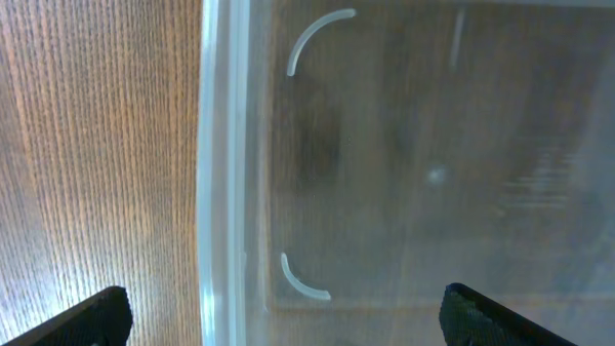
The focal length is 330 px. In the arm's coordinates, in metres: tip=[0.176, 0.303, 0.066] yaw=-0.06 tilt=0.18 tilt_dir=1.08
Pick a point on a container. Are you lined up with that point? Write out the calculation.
Container: at (406, 123)
Where the gripper would land: (274, 207)
Gap right in the picture ≈ 0.065 m
Gap up in the picture ≈ 0.043 m
Picture right, in the arm's axes = (cos(yaw), sin(yaw)) = (cos(-0.06), sin(-0.06)) = (0.998, -0.060)
Picture up, in the arm's axes = (-sin(yaw), cos(yaw)) = (0.060, 0.998)
Move = gap right × picture right + gap up × picture up = 0.065 × (0.998, -0.060) + 0.043 × (0.060, 0.998) = (0.067, 0.039) m
Goal = tip + move = (0.176, 0.303) + (0.067, 0.039) = (0.243, 0.342) m
Length of the move = √(0.067² + 0.039²) = 0.078 m
Lined up (within 0.02 m)? 0.078 ≥ 0.02, so no
